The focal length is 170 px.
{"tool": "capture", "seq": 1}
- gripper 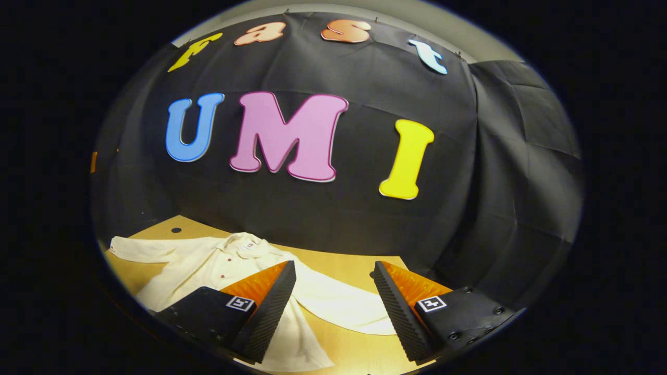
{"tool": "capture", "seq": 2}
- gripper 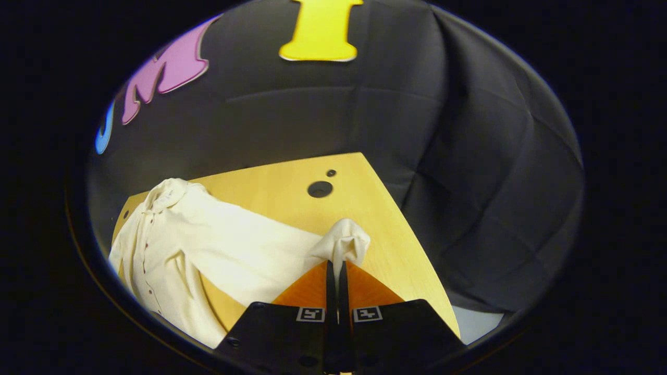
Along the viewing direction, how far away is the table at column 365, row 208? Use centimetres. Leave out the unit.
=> 31.0
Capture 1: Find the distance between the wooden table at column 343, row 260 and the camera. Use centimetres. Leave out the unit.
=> 53.3
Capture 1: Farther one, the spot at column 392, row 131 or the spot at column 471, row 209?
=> spot at column 471, row 209
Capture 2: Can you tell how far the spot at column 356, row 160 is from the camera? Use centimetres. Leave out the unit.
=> 43.9
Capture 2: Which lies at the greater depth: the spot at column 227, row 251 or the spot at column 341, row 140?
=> spot at column 341, row 140
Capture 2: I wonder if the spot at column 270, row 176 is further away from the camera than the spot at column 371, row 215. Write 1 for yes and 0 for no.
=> 1
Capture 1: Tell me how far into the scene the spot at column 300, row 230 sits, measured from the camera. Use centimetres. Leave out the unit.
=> 56.2
